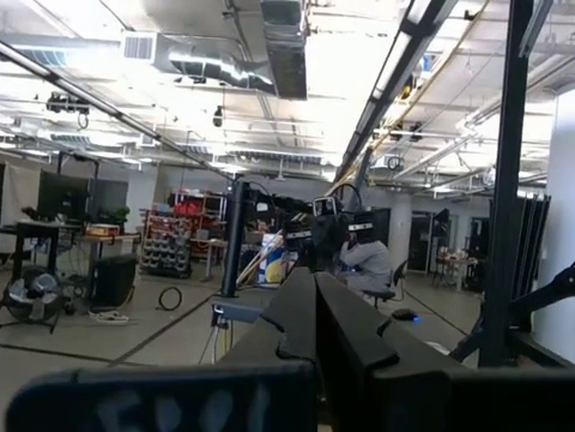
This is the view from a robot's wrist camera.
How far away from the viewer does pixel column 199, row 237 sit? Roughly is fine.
~212 in.
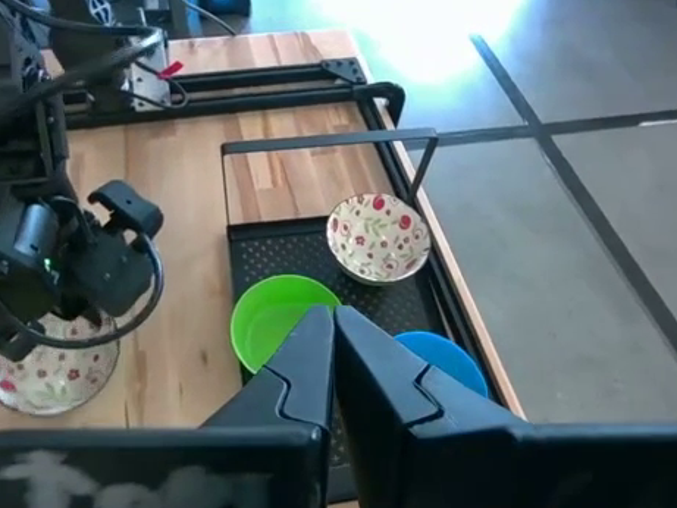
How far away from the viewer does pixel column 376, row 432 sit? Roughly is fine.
~3 in.
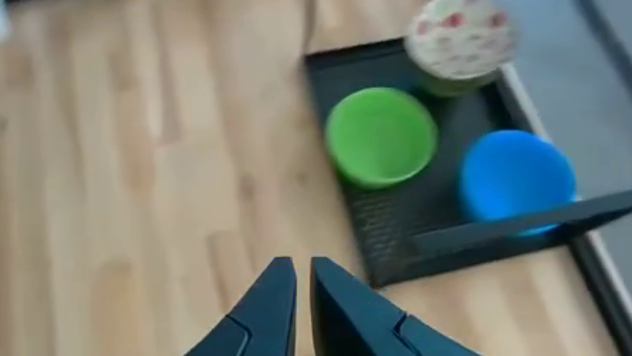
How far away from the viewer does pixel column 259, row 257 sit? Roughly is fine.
~20 in.
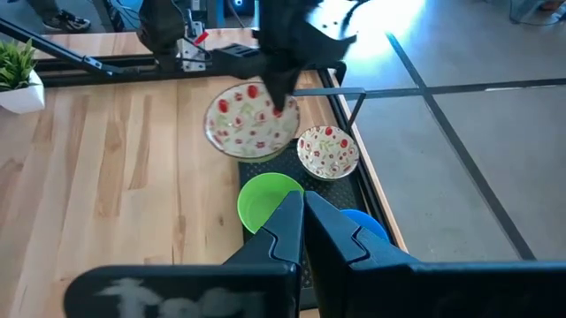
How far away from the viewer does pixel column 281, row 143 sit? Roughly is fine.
~15 in.
